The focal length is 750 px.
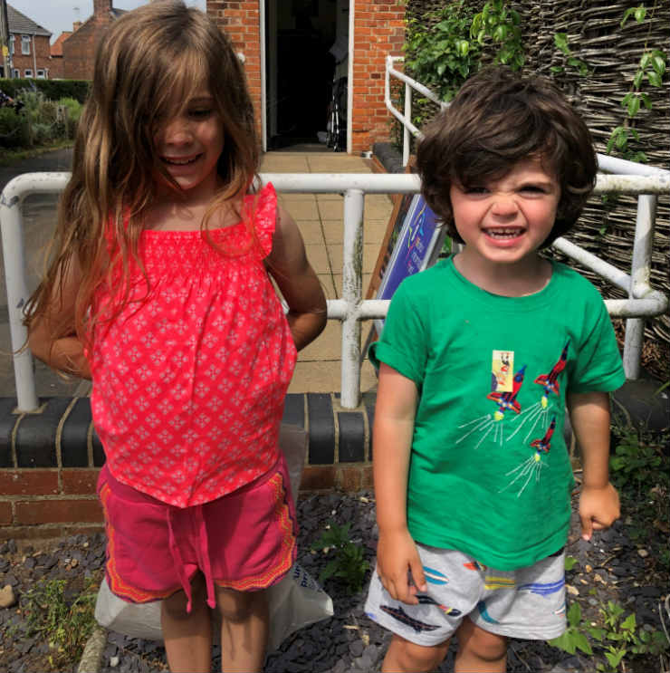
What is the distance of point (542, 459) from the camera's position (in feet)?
4.60

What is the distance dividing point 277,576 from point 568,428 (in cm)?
125

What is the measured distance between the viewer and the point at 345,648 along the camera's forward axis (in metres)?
2.04

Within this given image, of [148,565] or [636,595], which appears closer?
[148,565]

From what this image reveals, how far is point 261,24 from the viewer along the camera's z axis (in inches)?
382

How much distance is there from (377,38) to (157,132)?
360 inches

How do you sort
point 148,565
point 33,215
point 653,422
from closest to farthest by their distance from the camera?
1. point 148,565
2. point 653,422
3. point 33,215

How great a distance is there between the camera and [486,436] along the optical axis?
4.51 ft

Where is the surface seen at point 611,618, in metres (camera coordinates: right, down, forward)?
(0.75, 0.76, 2.03)

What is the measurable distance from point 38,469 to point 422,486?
1466 mm

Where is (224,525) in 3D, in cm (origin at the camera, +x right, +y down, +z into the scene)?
(-23, 39, 155)

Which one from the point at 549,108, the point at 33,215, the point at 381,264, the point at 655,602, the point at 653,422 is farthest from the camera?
the point at 33,215

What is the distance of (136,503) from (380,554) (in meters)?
0.50

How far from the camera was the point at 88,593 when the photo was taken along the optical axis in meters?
2.23

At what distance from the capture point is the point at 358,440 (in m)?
2.50

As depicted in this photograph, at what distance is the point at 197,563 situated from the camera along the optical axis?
1.56 m

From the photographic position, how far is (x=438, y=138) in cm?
136

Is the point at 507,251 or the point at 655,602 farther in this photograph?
the point at 655,602

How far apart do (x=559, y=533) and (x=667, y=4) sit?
8.71 ft

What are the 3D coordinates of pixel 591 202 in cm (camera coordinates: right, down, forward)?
(129, -68, 378)

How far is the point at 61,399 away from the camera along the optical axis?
2580mm

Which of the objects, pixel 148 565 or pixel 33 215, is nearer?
pixel 148 565

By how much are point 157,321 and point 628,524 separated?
1.73 meters
